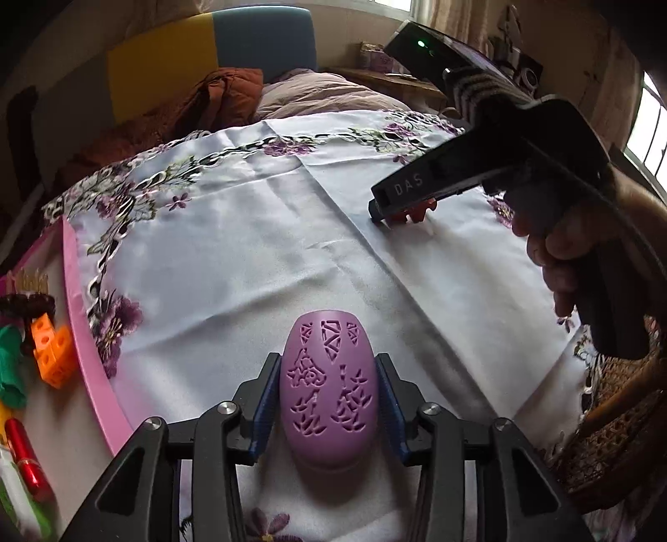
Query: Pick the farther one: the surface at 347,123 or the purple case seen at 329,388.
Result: That would be the surface at 347,123.
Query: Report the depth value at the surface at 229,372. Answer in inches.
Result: Maybe 4.8 in.
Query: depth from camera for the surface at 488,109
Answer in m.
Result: Its depth is about 0.067 m.
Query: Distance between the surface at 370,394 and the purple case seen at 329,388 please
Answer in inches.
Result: It's about 0.6 in.
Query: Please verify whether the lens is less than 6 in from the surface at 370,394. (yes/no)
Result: Yes.
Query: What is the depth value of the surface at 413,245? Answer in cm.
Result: Somewhere near 19.1 cm.
